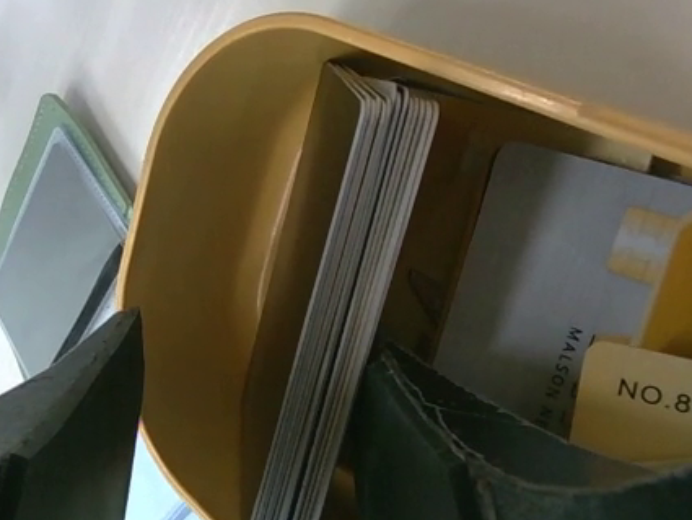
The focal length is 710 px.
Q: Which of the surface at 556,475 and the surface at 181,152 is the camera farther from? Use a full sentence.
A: Of the surface at 556,475 and the surface at 181,152, the one sitting further away is the surface at 181,152.
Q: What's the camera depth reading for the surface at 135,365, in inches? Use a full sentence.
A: The z-distance from the camera to the surface at 135,365 is 5.2 inches.
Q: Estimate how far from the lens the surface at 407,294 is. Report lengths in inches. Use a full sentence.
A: The depth at the surface at 407,294 is 5.3 inches.
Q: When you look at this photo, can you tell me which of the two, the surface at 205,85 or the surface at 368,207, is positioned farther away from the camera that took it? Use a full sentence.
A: Comparing the surface at 368,207 and the surface at 205,85, the more distant object is the surface at 205,85.
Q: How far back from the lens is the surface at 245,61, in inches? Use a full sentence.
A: Measured from the camera, the surface at 245,61 is 5.3 inches away.
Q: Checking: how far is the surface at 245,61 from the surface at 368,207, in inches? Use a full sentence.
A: The direct distance between the surface at 245,61 and the surface at 368,207 works out to 1.8 inches.
